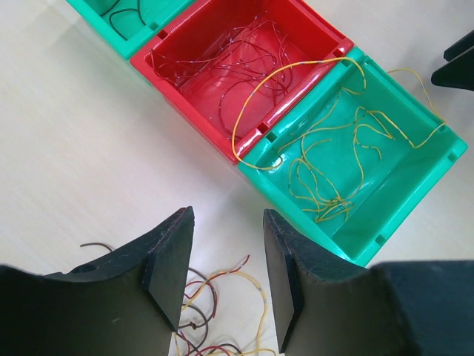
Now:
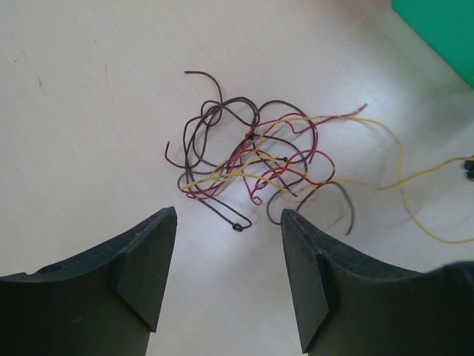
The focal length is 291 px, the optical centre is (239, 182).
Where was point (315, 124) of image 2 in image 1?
[209, 282]
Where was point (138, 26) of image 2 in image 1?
[21, 203]
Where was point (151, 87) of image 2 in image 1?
[44, 265]
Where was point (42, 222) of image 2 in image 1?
out of view
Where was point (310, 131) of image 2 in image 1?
[208, 289]
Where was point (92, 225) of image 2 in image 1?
out of view
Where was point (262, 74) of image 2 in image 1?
hidden
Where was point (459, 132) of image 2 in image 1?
hidden
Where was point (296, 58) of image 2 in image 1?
hidden
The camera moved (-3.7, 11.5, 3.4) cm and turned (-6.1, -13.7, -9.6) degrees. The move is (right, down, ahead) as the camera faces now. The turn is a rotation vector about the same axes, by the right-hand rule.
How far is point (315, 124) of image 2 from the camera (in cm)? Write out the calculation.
Same point in image 1: (209, 282)
Lens distortion: small
With the camera's turn undone = (209, 282) rotated by (6.1, 13.7, 9.6) degrees = (265, 248)
Parallax in y = 248 − 124 = 124 px
Pixels from centre = 248 − 182 = 66 px
Depth = (focal length × move down − pixels from centre × move ahead) / parallax = (291 × 11.5 − 66 × 3.4) / 124 = (3346.5 − 224.4) / 124 = 3122.1 / 124 = 25.2 cm
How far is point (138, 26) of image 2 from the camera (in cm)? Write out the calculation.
Same point in image 1: (21, 203)
Lens distortion: small
With the camera's turn undone = (21, 203) rotated by (6.1, 13.7, 9.6) degrees = (116, 145)
Parallax in y = 145 − 26 = 119 px
Pixels from centre = 145 − 182 = -37 px
Depth = (focal length × move down − pixels from centre × move ahead) / parallax = (291 × 11.5 − (-37) × 3.4) / 119 = (3346.5 − (-125.8)) / 119 = 3472.3 / 119 = 29.2 cm
